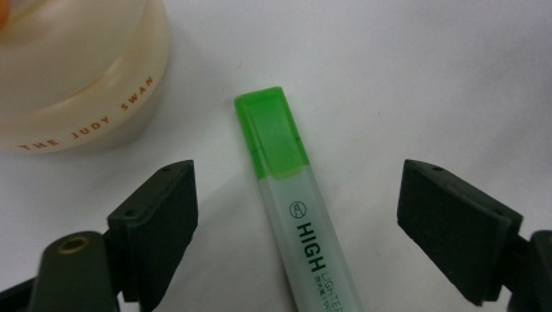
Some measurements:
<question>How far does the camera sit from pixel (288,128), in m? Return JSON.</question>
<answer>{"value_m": 0.127}</answer>
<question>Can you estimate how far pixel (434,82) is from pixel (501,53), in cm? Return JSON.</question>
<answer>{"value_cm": 5.3}</answer>
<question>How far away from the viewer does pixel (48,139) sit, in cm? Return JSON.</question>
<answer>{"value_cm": 10.2}</answer>
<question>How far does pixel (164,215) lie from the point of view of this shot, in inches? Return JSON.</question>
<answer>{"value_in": 2.8}</answer>
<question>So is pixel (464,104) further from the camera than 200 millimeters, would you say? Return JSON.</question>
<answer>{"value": false}</answer>
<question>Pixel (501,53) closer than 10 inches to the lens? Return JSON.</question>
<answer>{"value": true}</answer>
